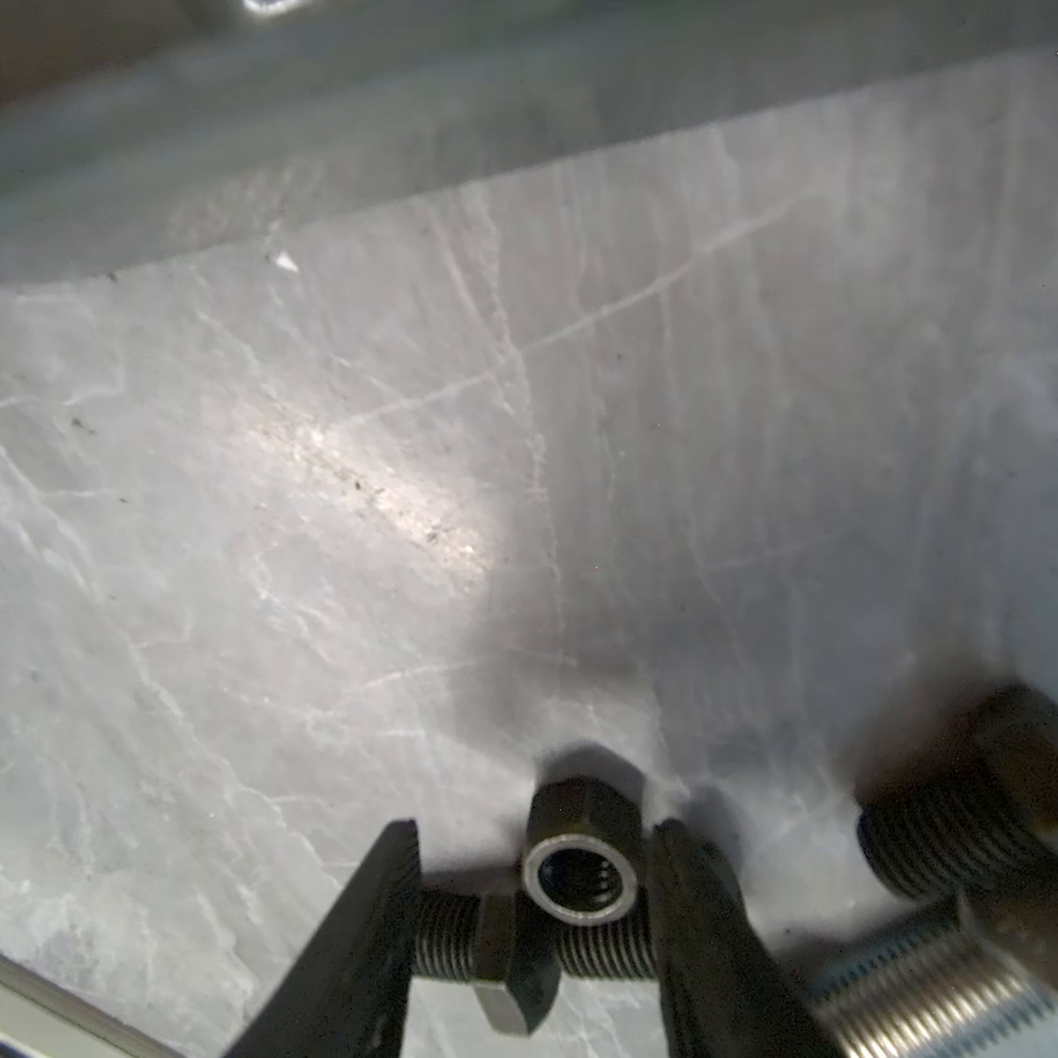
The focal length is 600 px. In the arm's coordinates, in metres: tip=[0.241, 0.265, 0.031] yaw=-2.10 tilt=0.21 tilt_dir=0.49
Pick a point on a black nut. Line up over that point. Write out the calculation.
Black nut: pixel (582, 875)
Where the gripper would land: (543, 776)
Gap right in the image: about 0.009 m
Gap up in the image: about -0.015 m
Image right, in the arm's axes = (cos(yaw), sin(yaw)) = (cos(-2.10), sin(-2.10)) = (-0.505, -0.863)
Image up, in the arm's axes = (-sin(yaw), cos(yaw)) = (0.863, -0.505)
Move = gap right * image right + gap up * image up = 0.009 * (-0.505, -0.863) + (-0.015) * (0.863, -0.505) = (-0.017, 0.000) m
Target = tip + move = (0.241, 0.265) + (-0.017, 0.000) = (0.224, 0.265) m
Distance to move = sqrt((-0.017)^2 + 0.000^2) = 0.017 m
Lined up already (within 0.02 m)? 0.017 < 0.02, so yes
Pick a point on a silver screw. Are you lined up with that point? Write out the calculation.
Silver screw: pixel (924, 994)
Where the gripper would land: (543, 776)
Gap right in the image: about 0.065 m
Gap up in the image: about -0.024 m
Image right, in the arm's axes = (cos(yaw), sin(yaw)) = (cos(-2.10), sin(-2.10)) = (-0.505, -0.863)
Image up, in the arm's axes = (-sin(yaw), cos(yaw)) = (0.863, -0.505)
Move = gap right * image right + gap up * image up = 0.065 * (-0.505, -0.863) + (-0.024) * (0.863, -0.505) = (-0.054, -0.044) m
Target = tip + move = (0.241, 0.265) + (-0.054, -0.044) = (0.187, 0.221) m
Distance to move = sqrt((-0.054)^2 + (-0.044)^2) = 0.070 m
Lined up (within 0.02 m)? 0.070 >= 0.02, so no
